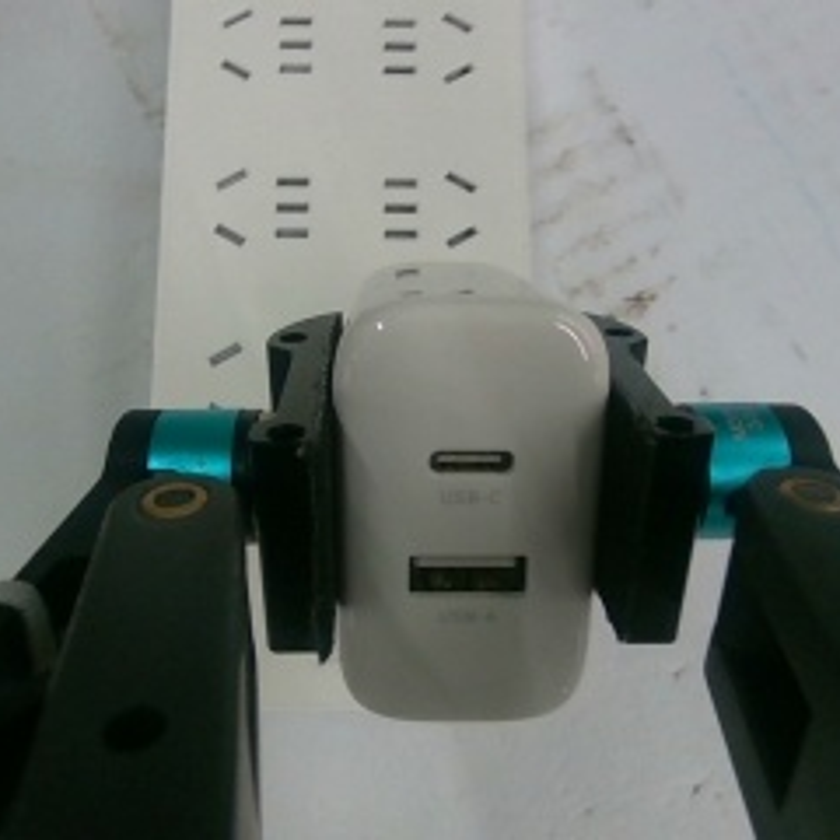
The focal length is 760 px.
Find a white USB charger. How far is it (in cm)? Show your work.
Location: (470, 509)
Edge pixels: (343, 490), (595, 493)
Apparent span = √((595 - 343)² + (493 - 490)²) = 252 px
True span ≈ 3.2 cm
Depth = focal length × true span / apparent span = 760 × 3.2 / 252 = 9.7 cm
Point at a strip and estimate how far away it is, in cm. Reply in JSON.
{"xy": [348, 141], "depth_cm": 18.1}
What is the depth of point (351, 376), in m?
0.093
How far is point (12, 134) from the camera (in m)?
0.209
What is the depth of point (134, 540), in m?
0.069
